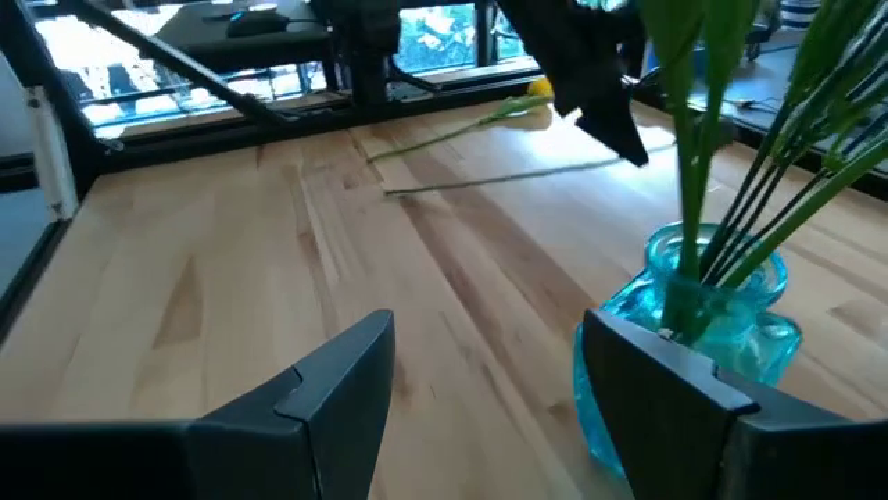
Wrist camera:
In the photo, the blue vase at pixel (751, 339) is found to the right of the gripper.
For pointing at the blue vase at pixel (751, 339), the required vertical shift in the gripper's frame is down.
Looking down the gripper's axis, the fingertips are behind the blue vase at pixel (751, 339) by 0.041 m.
